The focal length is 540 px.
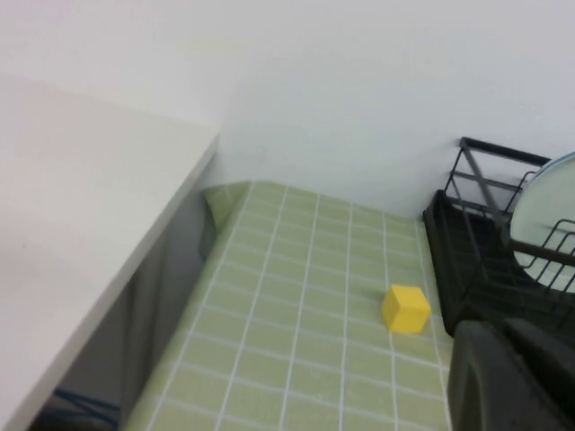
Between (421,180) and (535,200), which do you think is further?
(421,180)

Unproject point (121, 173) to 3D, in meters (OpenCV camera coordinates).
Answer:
(-0.205, -0.063, 0.684)

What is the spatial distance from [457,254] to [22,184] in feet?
1.779

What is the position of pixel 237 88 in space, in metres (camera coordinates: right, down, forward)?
(-0.070, -0.201, 0.807)

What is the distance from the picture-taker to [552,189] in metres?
0.678

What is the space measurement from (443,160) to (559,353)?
0.745 meters

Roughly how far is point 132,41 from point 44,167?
0.830 ft

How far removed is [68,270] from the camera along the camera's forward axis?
19.97 inches

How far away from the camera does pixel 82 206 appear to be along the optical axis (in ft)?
1.976

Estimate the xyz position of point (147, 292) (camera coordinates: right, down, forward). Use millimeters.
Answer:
(-239, 120, 949)

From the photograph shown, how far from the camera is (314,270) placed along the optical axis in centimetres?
67.0

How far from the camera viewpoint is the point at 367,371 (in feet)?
1.757

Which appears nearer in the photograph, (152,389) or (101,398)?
(152,389)

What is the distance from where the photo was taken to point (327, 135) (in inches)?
32.18

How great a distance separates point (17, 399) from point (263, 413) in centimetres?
19.1

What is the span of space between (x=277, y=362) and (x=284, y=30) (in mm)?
463

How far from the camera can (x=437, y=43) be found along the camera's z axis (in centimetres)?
72.6

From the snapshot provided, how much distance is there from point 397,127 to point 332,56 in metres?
0.140

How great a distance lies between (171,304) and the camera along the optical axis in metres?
1.021

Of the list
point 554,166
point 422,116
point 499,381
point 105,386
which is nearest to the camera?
point 499,381

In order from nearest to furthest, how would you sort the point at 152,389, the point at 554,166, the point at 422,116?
1. the point at 152,389
2. the point at 554,166
3. the point at 422,116

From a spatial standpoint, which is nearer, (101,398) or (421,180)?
(421,180)

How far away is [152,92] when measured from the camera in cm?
83.6
